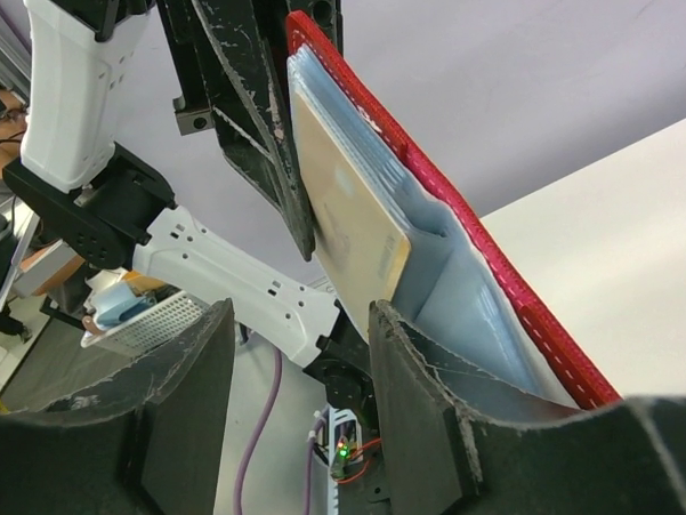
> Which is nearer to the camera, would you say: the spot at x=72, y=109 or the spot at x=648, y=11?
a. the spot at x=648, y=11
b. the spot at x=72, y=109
b
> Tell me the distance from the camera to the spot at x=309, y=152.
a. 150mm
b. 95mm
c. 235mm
a
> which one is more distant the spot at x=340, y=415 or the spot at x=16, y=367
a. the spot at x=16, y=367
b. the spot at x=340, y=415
a
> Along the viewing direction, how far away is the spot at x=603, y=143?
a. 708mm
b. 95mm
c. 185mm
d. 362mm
a
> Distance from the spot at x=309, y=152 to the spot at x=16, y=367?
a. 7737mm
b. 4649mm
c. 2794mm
b
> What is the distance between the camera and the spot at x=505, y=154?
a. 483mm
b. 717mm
b
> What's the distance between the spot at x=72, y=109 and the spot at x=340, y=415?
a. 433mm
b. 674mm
a
